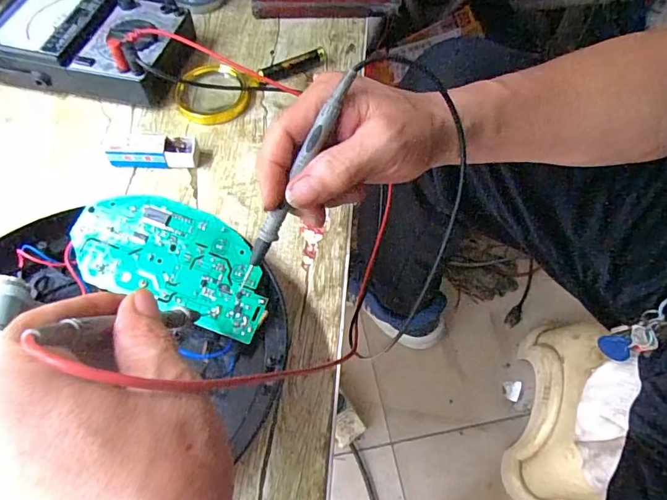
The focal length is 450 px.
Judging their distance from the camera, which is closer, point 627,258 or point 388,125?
point 388,125

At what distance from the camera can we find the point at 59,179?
0.40m

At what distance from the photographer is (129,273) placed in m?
0.30

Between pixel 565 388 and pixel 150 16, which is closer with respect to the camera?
pixel 150 16

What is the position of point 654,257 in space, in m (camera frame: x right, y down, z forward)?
(0.302, 0.007, 0.422)

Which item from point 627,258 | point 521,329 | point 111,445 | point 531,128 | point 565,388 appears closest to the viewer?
point 111,445

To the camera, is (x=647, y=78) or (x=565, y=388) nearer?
(x=647, y=78)

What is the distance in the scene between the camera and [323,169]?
0.26 m

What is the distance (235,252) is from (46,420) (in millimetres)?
191

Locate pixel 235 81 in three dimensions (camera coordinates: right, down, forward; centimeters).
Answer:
(-9.6, -16.4, 43.8)

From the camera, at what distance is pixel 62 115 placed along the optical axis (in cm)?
41.8

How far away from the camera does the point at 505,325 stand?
83.7 centimetres

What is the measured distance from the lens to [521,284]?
2.845 ft

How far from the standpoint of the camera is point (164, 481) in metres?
0.13

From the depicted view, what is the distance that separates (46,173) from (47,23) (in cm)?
14.8

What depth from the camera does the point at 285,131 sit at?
0.26 metres

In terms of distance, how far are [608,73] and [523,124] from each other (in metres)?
0.07

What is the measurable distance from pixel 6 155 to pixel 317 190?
12.91 inches

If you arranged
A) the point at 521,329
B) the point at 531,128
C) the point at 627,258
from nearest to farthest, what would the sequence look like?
the point at 531,128
the point at 627,258
the point at 521,329

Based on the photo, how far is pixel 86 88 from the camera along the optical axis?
1.375 feet

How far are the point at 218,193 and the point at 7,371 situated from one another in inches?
10.32

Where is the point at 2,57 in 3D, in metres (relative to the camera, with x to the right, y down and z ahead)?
(-0.300, -0.175, 0.407)

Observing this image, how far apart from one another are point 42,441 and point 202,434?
44 millimetres
